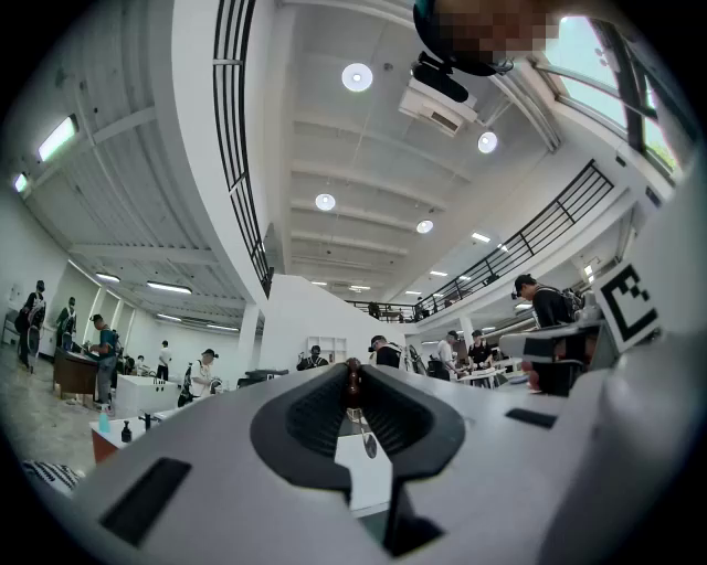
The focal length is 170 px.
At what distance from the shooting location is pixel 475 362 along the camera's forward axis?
9.185ft

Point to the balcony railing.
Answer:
(552, 226)

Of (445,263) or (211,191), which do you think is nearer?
(211,191)

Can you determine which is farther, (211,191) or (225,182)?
(225,182)

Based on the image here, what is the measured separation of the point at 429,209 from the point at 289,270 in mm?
7039

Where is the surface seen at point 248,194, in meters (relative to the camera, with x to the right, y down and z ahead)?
(-1.883, -1.563, 2.526)

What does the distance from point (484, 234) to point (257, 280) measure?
8.575m

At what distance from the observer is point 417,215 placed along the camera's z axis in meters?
6.509

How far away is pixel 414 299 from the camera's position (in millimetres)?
11134

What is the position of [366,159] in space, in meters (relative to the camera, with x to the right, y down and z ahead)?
(0.420, -3.736, 4.435)

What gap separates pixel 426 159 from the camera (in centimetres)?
432.0

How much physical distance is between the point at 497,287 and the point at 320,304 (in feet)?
16.953

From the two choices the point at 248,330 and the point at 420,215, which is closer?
the point at 248,330

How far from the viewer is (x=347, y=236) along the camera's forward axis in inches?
292.81

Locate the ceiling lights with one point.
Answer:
[356, 76]

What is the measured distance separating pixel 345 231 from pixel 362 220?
0.955 meters

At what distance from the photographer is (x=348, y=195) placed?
5674 mm

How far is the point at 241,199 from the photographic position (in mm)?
2342

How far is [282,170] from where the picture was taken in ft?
12.057
